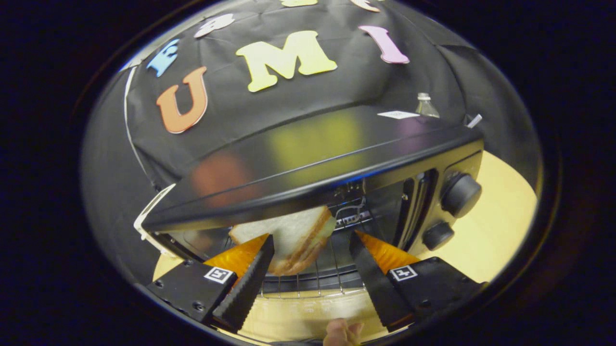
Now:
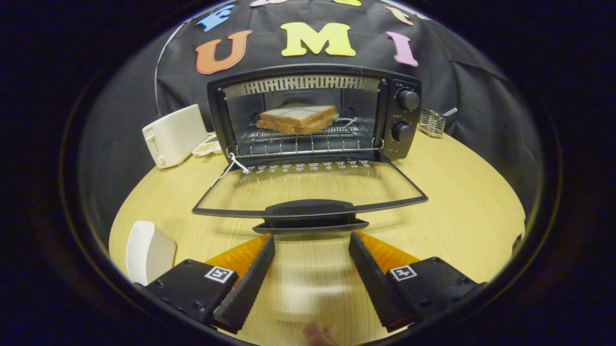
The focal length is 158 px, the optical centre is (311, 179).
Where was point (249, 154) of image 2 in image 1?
hidden
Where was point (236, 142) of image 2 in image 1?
hidden
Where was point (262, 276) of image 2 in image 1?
on the gripper
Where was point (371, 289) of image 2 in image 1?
on the gripper
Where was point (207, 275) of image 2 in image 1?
on the gripper
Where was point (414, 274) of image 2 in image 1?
on the gripper
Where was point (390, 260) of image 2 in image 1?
on the gripper
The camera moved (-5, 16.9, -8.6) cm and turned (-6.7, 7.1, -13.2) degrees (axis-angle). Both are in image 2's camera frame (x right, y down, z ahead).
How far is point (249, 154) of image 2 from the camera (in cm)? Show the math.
In image 1: hidden, so can't triangulate
Depth by eye ≈ 24.6 cm
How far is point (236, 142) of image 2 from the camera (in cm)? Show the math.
In image 1: hidden, so can't triangulate
Depth by eye ≈ 23.2 cm
